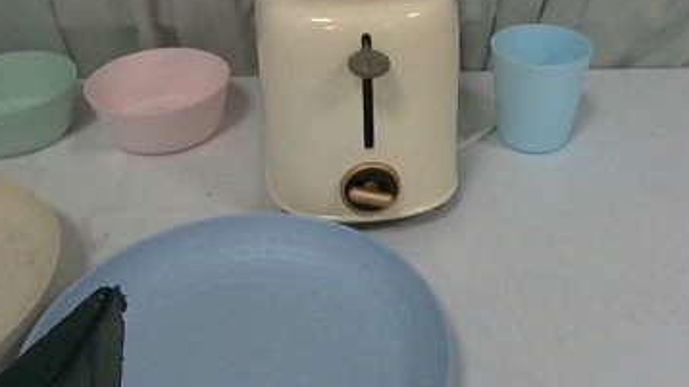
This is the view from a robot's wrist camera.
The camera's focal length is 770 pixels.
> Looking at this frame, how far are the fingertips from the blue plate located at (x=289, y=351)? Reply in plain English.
The straight-line distance between the gripper tips and the blue plate located at (x=289, y=351) is 0.349 m.
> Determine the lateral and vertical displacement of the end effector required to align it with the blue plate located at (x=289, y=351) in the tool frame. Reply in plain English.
Aligning the claw with the blue plate located at (x=289, y=351) in the gripper frame takes 0.039 m to the left and 0.259 m down.
